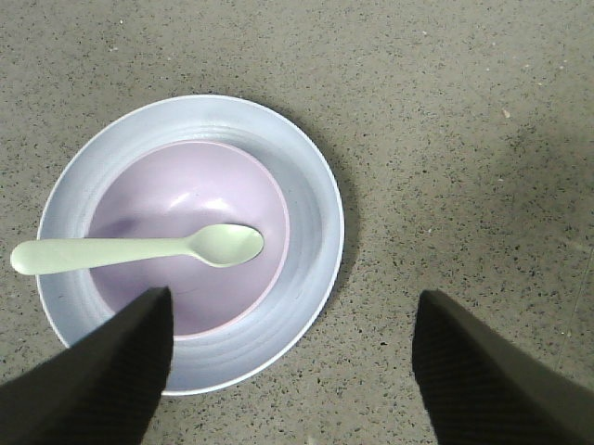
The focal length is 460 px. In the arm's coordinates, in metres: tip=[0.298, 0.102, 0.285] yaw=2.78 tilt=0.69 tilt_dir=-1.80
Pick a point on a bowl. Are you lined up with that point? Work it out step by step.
Bowl: pixel (224, 351)
Going straight down, the gripper lands at: (323, 342)
Offset right in the image: about -0.068 m
Offset up in the image: about -0.007 m
Image right, in the arm's axes = (cos(yaw), sin(yaw)) = (cos(2.78), sin(2.78)) = (-0.935, 0.354)
Image up, in the arm's axes = (-sin(yaw), cos(yaw)) = (-0.354, -0.935)
Move = offset right * image right + offset up * image up = -0.068 * (-0.935, 0.354) + (-0.007) * (-0.354, -0.935) = (0.066, -0.018) m
Target = tip + move = (0.298, 0.102) + (0.066, -0.018) = (0.364, 0.084) m
Distance to move = sqrt(0.066^2 + (-0.018)^2) = 0.068 m
Lined up (within 0.02 m)? 0.068 >= 0.02, so no
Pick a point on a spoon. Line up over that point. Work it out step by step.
Spoon: pixel (219, 245)
Going straight down, the gripper lands at: (323, 342)
Offset right in the image: about -0.074 m
Offset up in the image: about 0.066 m
Image right, in the arm's axes = (cos(yaw), sin(yaw)) = (cos(2.78), sin(2.78)) = (-0.935, 0.354)
Image up, in the arm's axes = (-sin(yaw), cos(yaw)) = (-0.354, -0.935)
Move = offset right * image right + offset up * image up = -0.074 * (-0.935, 0.354) + 0.066 * (-0.354, -0.935) = (0.046, -0.088) m
Target = tip + move = (0.298, 0.102) + (0.046, -0.088) = (0.344, 0.014) m
Distance to move = sqrt(0.046^2 + (-0.088)^2) = 0.099 m
Lined up already (within 0.02 m)? 0.099 >= 0.02, so no
